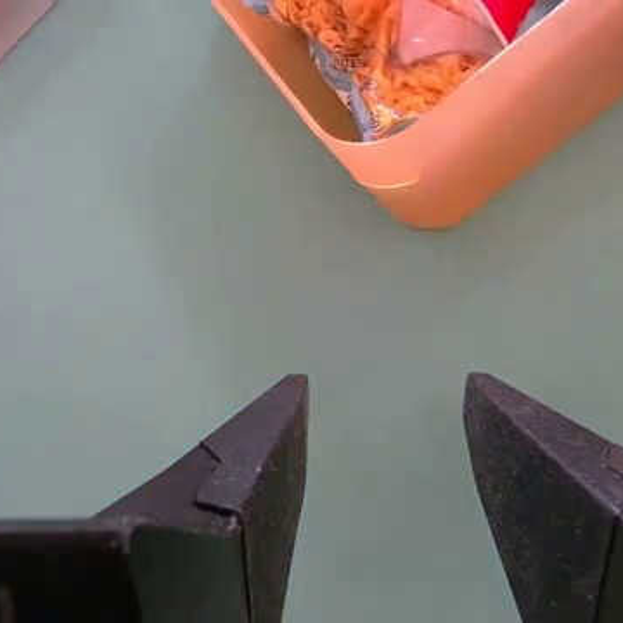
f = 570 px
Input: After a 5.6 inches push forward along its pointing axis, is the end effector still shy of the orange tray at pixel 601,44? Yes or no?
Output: No.
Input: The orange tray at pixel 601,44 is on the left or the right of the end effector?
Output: Confirmed: right.
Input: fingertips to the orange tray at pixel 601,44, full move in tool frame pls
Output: It's 2.2 inches to the right, 2.8 inches up and 2.6 inches forward.
